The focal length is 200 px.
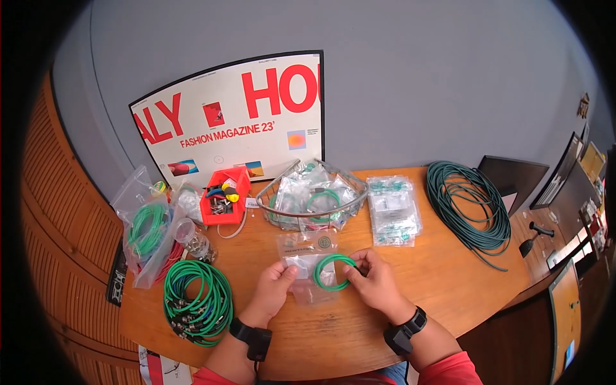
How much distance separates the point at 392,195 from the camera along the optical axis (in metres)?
0.552

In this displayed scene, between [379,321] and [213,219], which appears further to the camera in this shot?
[213,219]

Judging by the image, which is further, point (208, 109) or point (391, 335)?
point (208, 109)

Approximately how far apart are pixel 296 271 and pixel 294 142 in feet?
1.183

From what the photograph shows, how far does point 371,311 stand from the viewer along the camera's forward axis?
382mm

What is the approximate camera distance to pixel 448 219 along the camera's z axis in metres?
0.512

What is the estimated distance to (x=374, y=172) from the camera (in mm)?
693

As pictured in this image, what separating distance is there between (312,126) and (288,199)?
0.698ft

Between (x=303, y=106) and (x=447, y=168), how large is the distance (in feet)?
2.014

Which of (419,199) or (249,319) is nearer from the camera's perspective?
(249,319)

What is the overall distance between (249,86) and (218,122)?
138 mm

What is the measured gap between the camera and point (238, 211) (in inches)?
19.32

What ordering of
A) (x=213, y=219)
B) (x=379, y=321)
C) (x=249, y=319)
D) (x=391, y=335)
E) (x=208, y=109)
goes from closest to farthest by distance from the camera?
(x=391, y=335)
(x=249, y=319)
(x=379, y=321)
(x=208, y=109)
(x=213, y=219)

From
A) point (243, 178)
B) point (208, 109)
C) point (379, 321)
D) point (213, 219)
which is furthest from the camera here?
point (243, 178)

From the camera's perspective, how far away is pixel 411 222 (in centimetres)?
49.8

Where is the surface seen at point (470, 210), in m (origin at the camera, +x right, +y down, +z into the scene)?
(0.529, 0.059, 0.553)

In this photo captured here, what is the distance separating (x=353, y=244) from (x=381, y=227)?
8.8cm

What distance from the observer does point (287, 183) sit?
1.757ft

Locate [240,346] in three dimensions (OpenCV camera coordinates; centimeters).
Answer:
(-14.8, 28.0, 25.6)

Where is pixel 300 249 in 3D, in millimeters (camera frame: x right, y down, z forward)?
(-41, 108, 367)

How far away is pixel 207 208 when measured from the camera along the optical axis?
19.85 inches

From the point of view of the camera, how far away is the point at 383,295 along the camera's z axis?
0.300 metres

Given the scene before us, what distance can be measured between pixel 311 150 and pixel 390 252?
1.213 ft
